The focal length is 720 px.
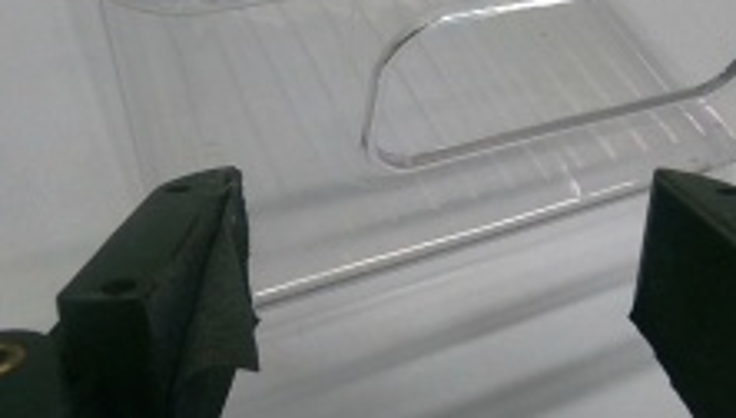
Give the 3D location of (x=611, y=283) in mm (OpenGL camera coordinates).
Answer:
(58, -18, -167)

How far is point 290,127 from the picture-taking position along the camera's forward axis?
0.368 ft

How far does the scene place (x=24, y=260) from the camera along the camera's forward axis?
15.2 cm

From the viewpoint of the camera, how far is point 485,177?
18.0cm

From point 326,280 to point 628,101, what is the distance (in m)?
0.106

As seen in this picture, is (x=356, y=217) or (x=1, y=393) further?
(x=356, y=217)

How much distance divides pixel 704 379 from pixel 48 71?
0.165 metres

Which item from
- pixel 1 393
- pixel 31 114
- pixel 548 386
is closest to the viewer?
pixel 1 393

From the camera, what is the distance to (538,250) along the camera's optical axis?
0.558 ft

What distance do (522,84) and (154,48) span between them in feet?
0.428

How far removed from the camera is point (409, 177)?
178mm

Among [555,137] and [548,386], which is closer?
[548,386]

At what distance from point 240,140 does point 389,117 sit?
0.278 feet

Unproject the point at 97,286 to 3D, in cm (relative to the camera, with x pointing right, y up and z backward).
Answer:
(-2.8, -0.8, -7.7)

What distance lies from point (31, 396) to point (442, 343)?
0.318 ft

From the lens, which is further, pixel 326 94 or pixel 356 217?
pixel 356 217

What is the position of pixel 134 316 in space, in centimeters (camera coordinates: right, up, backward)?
(-2.4, -1.1, -7.4)

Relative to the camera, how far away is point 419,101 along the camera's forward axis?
0.633 feet

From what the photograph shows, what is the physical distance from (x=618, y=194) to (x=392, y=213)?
6.0cm

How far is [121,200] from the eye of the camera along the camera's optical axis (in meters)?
0.164

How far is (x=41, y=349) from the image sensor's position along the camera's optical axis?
7.6 centimetres

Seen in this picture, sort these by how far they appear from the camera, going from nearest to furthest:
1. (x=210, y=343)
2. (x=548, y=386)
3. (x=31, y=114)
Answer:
(x=210, y=343), (x=548, y=386), (x=31, y=114)

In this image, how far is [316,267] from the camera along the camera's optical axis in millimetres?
160
